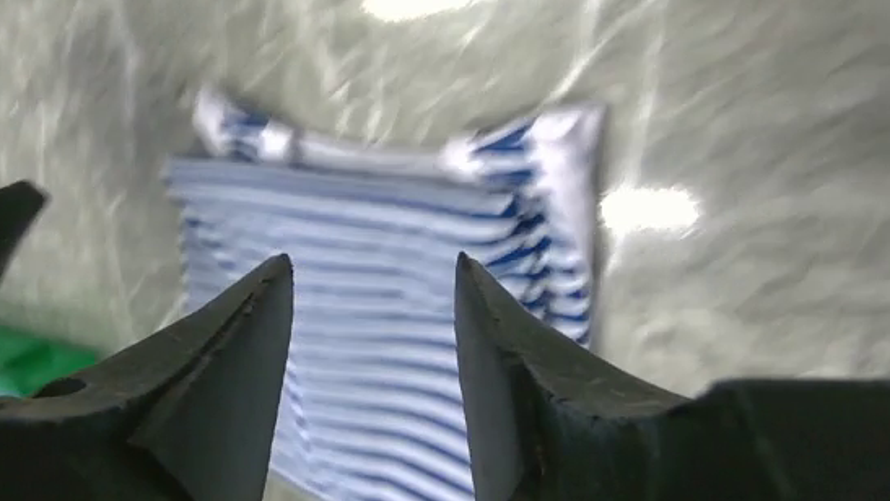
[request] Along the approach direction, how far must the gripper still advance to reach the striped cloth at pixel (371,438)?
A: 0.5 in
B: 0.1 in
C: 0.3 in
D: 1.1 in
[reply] D
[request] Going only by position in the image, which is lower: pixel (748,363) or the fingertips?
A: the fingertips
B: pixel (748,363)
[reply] B
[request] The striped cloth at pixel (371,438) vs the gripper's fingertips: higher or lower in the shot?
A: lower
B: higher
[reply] A
